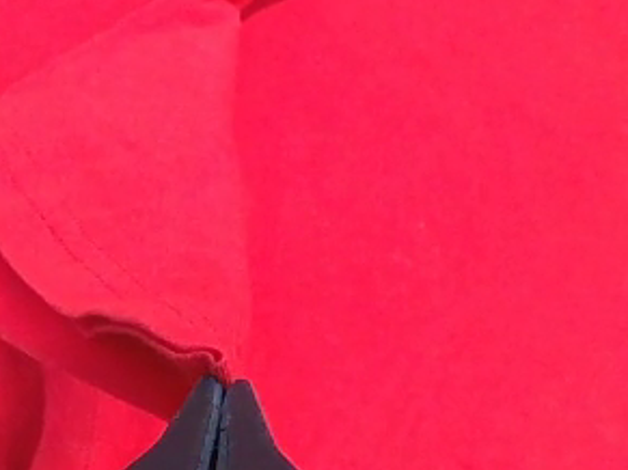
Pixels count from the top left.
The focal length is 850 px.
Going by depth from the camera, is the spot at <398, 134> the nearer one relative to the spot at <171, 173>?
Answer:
nope
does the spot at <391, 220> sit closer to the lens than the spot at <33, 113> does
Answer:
nope
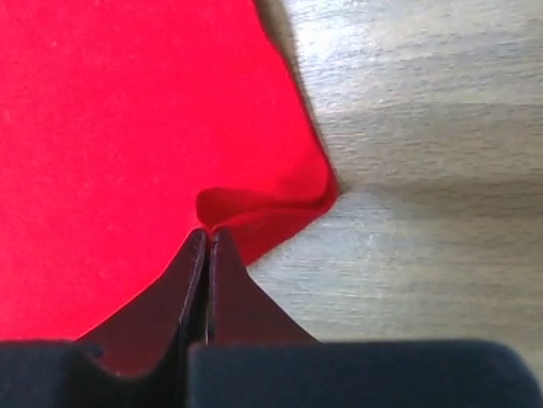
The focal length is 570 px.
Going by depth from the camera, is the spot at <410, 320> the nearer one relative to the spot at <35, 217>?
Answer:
yep
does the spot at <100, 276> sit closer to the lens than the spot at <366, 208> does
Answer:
nope
